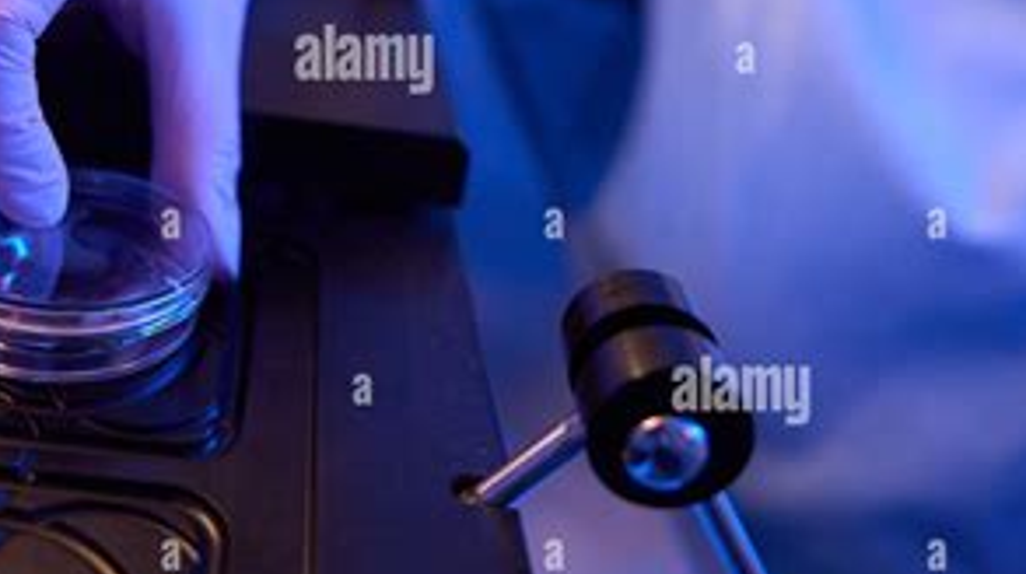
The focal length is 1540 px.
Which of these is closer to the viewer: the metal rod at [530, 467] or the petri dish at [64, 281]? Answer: Going with the metal rod.
